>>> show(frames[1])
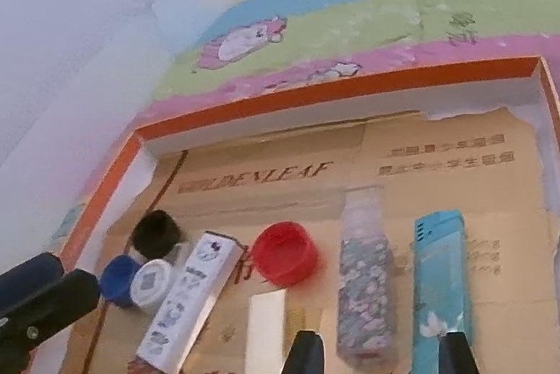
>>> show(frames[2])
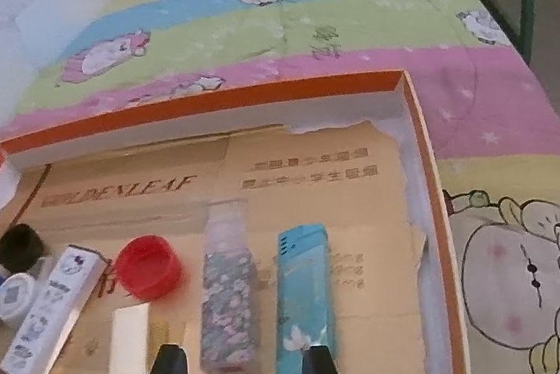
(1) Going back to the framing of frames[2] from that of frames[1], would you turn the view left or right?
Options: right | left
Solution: right
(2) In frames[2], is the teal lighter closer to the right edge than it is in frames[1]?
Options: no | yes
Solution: no
